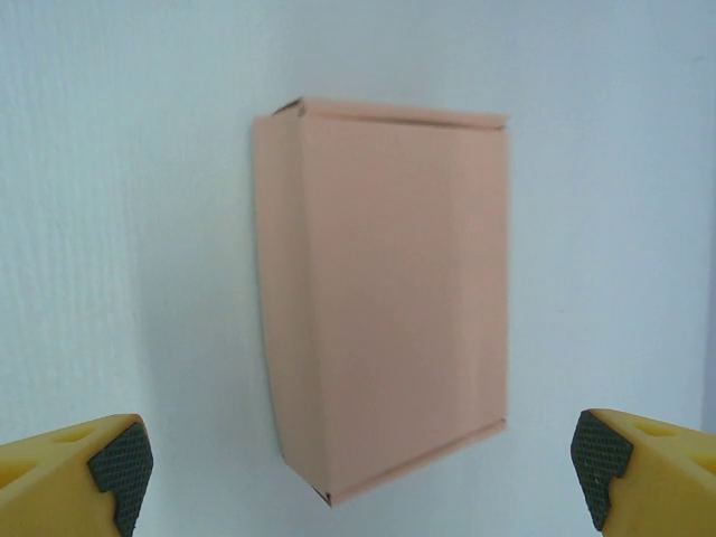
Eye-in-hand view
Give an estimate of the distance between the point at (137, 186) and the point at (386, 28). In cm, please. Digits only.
13.6

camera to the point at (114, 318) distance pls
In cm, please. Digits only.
15.7

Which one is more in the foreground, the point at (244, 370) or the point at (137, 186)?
point at (137, 186)

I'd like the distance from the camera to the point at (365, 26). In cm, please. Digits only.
20.2

